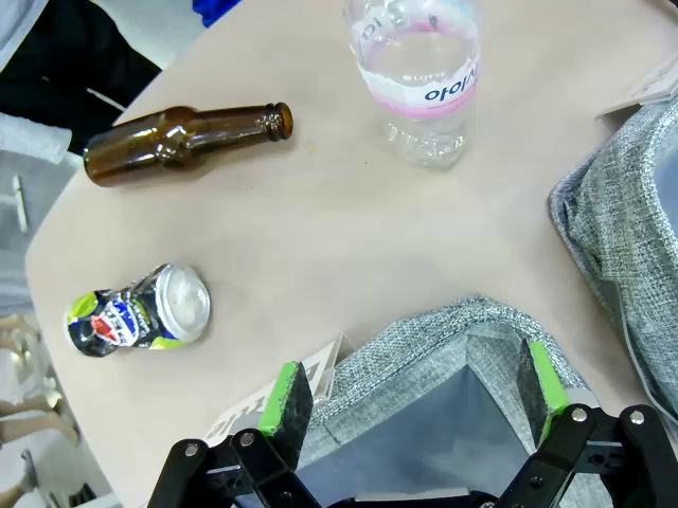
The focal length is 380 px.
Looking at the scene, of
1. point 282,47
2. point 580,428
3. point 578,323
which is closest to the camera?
point 580,428

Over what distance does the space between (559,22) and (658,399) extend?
29.3cm

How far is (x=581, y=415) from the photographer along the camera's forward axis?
8.1 cm

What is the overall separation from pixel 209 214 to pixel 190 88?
11.7 cm

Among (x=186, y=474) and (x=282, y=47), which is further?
(x=282, y=47)

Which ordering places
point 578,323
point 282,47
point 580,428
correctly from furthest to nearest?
point 282,47, point 578,323, point 580,428

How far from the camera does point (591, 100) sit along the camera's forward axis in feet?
0.732

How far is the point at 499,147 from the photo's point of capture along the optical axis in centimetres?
23.4

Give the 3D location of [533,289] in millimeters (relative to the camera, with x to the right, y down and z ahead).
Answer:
(123, 19, 222)

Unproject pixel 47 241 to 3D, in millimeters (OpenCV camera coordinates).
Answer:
(-292, -18, 306)

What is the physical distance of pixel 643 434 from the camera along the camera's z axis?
6.8 centimetres

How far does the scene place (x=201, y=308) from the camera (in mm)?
257

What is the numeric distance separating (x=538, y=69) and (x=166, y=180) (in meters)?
0.299

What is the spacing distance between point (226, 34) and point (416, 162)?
20.7 cm

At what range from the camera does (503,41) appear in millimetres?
240

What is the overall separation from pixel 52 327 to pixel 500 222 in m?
0.396

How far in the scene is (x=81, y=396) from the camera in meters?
0.282

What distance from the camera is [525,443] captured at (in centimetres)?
20.4

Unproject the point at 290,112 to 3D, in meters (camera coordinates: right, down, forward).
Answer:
(-0.033, -0.103, 0.254)

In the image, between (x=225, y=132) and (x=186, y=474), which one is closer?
(x=186, y=474)

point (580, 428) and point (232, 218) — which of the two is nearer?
point (580, 428)

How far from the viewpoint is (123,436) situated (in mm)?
269

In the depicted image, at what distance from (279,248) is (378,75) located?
13.8 cm
